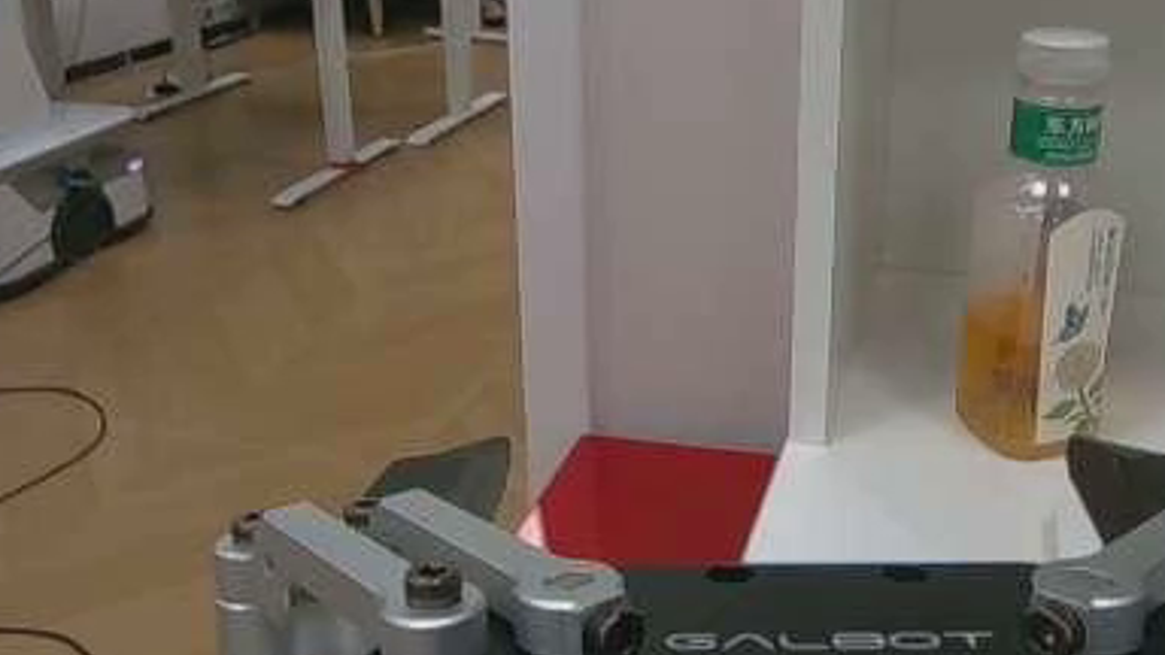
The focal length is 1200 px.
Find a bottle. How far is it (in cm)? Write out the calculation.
Position in the image: (1045, 244)
Opposite edges: (1021, 457), (1070, 29)
Size in the image = √((1070 - 1021)² + (457 - 29)²) = 431 px
Actual size ≈ 20.4 cm
Distance = focal length · actual size / size in the image = 1200 · 20.4 / 431 = 56.8 cm
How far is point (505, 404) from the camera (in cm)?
210.6
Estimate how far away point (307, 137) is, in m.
3.598
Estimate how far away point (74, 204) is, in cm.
260.2
